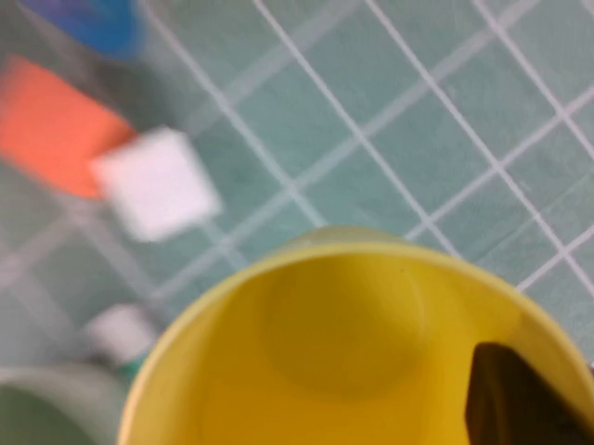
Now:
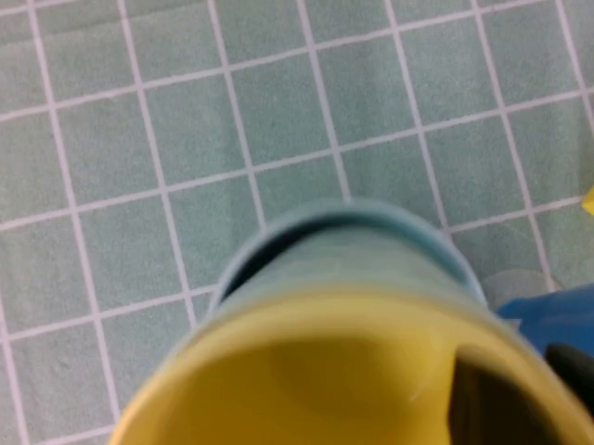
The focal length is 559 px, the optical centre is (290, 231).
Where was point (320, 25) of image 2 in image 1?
out of view
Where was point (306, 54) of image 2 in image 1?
out of view
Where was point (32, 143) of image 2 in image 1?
out of view
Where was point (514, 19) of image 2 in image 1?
out of view
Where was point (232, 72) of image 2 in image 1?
out of view
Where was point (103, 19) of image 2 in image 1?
out of view
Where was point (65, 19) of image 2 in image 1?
out of view
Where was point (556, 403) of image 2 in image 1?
on the gripper
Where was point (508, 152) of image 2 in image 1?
out of view
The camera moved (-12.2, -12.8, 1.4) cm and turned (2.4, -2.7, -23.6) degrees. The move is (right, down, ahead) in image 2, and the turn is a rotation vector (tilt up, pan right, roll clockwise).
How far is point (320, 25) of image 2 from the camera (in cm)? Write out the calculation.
Same point in image 1: out of view, so can't triangulate
Depth ≈ 26.5 cm
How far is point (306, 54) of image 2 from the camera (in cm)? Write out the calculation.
Same point in image 1: out of view, so can't triangulate
Depth ≈ 26.4 cm
